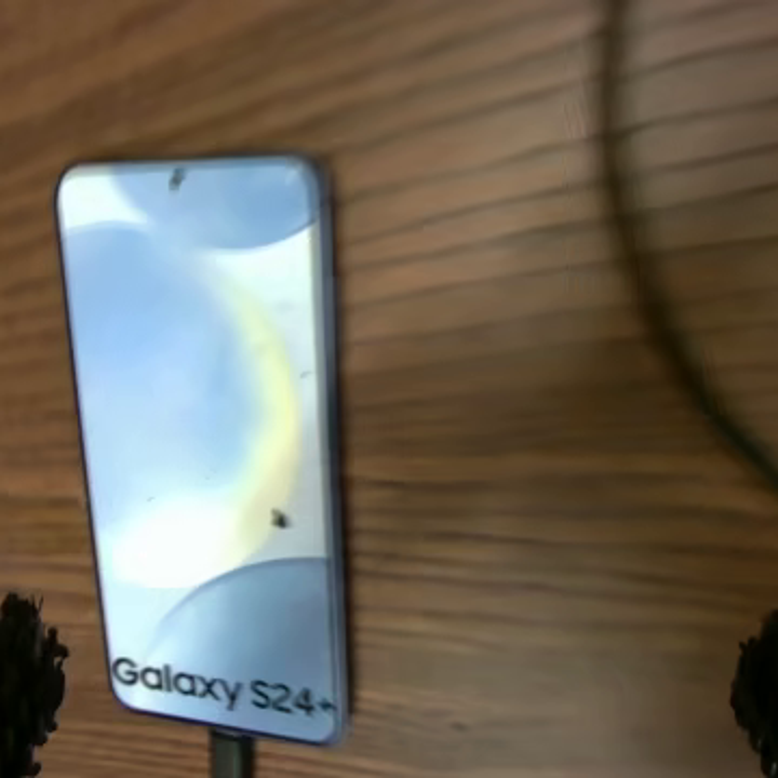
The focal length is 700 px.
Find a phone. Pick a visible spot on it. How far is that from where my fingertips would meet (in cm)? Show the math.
Where the fingertips would meet: at (415, 643), depth ≈ 9.5 cm
Phone: at (195, 236), depth ≈ 17.4 cm
Ahead = object depth - fingertip depth = 17.4 - 9.5 = 7.9 cm
Right of the fingertips ≈ -5.5 cm
Down from the fingertips ≈ -7.2 cm
Distance = sqrt(ahead^2 + right^2 + down^2) = sqrt(7.9^2 + (-5.5)^2 + (-7.2)^2) = 12.0 cm
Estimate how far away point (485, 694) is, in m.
0.19
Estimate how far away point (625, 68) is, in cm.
15.2
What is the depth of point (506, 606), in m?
0.18
